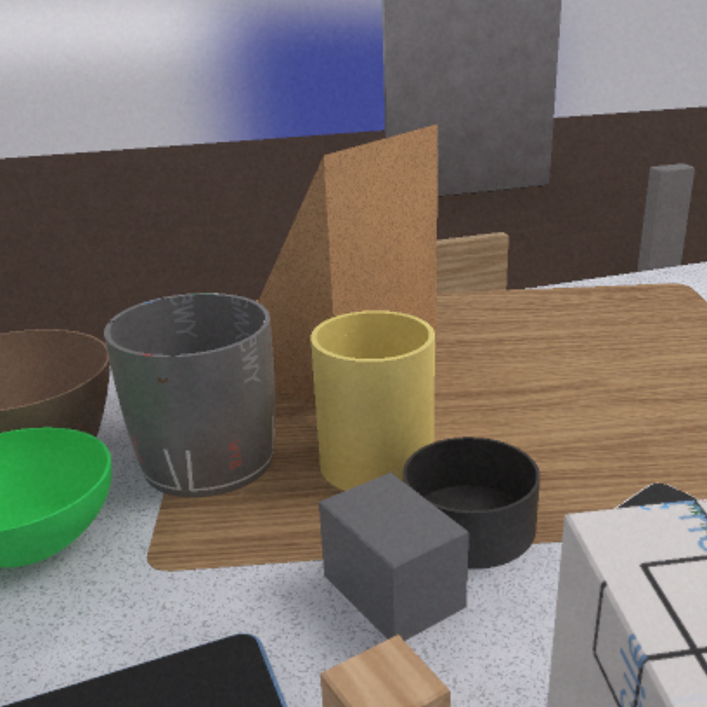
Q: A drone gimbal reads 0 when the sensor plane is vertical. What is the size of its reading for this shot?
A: 25°.
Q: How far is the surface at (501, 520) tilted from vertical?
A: 0°.
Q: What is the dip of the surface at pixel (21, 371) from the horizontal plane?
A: 72°.
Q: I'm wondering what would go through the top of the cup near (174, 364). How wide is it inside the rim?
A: 3.3 in.
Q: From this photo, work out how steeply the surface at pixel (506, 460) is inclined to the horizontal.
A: 90°.
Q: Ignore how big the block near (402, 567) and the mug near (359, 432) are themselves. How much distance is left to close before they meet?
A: 1.8 in.
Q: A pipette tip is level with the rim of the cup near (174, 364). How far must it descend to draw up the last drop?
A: 3.5 in.
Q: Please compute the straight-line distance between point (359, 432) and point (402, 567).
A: 4.7 in.
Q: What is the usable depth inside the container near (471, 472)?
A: 1.2 in.
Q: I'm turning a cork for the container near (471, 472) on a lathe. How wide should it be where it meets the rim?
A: 2.6 in.
